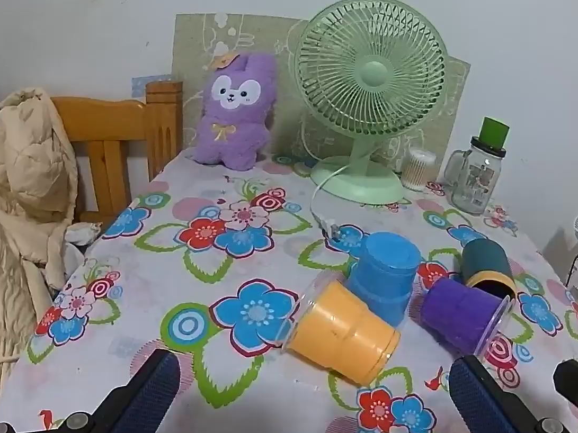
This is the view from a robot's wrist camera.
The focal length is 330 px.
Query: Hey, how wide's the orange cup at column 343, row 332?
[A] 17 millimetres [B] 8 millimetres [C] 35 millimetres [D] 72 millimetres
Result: [D]
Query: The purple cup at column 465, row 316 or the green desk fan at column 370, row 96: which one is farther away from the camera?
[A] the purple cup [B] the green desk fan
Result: [B]
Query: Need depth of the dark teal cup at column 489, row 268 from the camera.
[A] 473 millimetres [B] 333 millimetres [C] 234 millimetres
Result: [B]
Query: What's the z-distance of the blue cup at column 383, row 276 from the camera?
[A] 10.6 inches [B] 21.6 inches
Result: [A]
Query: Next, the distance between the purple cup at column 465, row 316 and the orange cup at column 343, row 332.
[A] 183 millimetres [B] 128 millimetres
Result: [B]
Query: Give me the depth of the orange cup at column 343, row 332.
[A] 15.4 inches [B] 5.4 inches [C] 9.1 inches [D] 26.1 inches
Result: [C]
